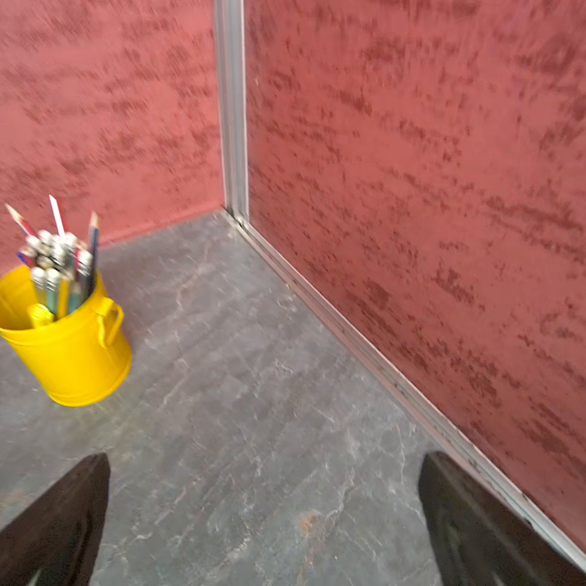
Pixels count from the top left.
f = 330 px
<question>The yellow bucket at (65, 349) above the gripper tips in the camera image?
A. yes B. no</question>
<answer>A</answer>
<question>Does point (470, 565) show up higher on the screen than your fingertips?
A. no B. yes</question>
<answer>A</answer>
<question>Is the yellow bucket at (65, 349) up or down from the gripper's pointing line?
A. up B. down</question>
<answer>B</answer>
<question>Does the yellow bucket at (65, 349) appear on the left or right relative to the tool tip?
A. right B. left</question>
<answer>B</answer>
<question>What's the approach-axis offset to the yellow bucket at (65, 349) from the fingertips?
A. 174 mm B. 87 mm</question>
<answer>A</answer>
